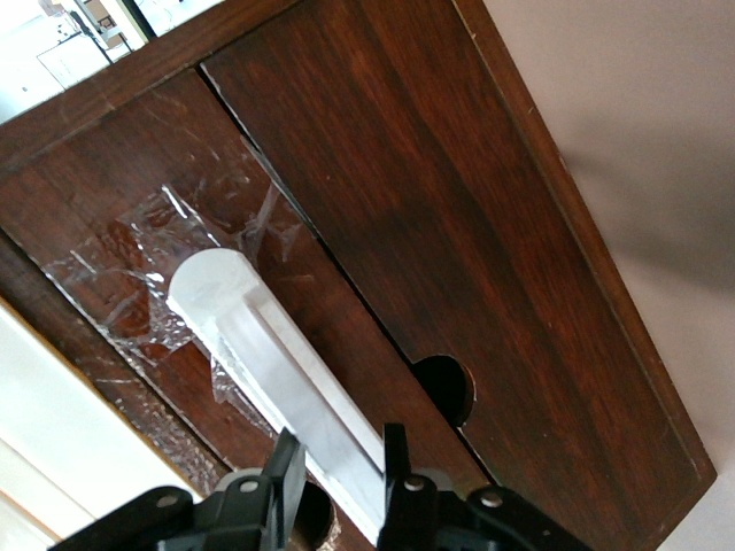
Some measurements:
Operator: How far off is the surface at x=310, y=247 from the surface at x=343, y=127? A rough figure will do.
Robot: 5 centimeters.
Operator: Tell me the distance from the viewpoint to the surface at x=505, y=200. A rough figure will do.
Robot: 22 centimeters.
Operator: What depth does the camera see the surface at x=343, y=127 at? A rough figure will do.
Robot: 18 centimeters.
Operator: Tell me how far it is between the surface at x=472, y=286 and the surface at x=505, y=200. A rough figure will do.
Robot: 4 centimeters.
